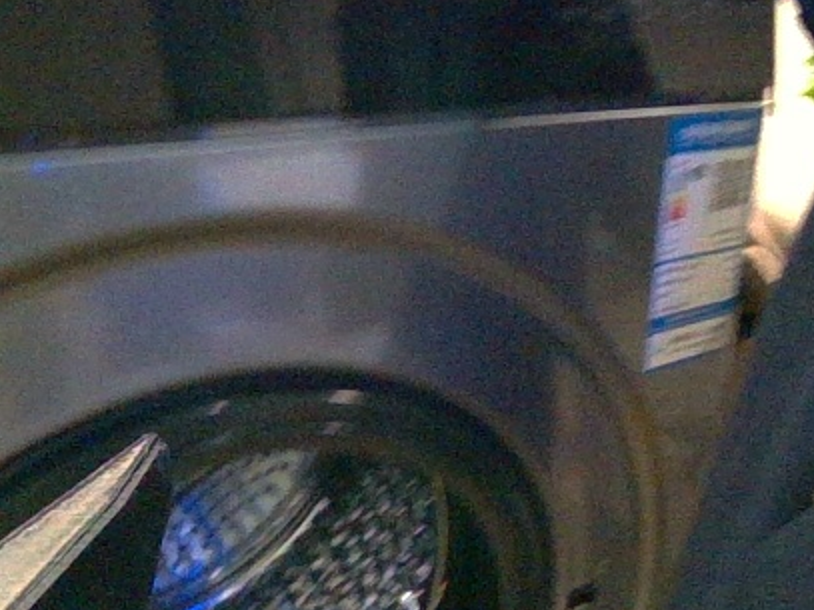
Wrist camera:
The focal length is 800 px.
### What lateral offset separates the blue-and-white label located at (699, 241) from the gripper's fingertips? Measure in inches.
It comes to 5.2 in to the right.

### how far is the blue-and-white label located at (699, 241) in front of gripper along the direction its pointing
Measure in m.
0.282 m more.

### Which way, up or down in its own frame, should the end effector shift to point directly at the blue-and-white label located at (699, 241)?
You'd move down.

